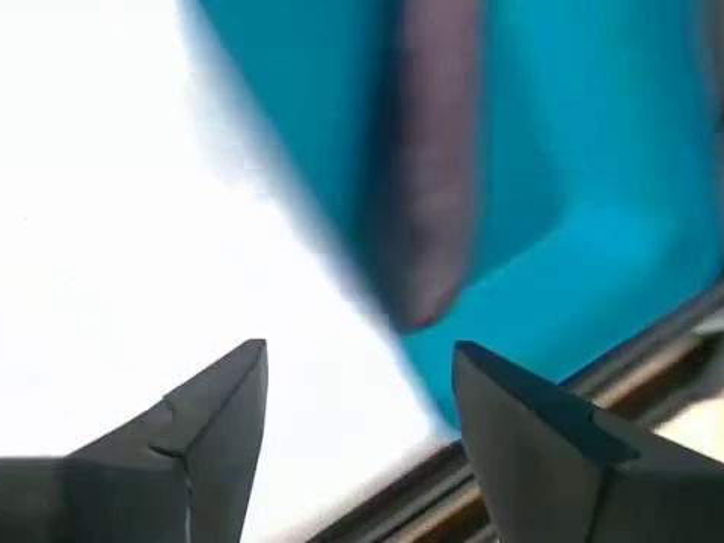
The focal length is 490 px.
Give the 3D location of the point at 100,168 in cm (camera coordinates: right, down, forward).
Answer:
(-9.5, -3.8, 17.0)

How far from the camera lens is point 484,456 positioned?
9.3cm

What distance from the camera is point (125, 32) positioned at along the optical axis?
0.520 ft

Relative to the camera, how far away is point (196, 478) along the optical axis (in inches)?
2.29

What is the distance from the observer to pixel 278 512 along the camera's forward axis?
0.256 metres

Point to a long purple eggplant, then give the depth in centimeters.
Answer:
(430, 196), 18.3 centimeters

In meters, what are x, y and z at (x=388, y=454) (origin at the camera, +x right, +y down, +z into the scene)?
(0.014, 0.100, 0.268)

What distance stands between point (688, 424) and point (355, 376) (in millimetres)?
237

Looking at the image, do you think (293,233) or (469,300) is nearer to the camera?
(293,233)

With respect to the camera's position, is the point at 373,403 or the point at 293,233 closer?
the point at 293,233

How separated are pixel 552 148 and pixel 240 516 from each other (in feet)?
0.673

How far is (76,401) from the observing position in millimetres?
197

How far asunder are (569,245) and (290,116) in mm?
145

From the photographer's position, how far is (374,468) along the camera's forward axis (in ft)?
0.880

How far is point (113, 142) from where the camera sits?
0.169 m

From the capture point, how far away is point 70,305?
0.182 metres

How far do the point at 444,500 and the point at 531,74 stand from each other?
22.1 centimetres

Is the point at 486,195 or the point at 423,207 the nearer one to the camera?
the point at 423,207
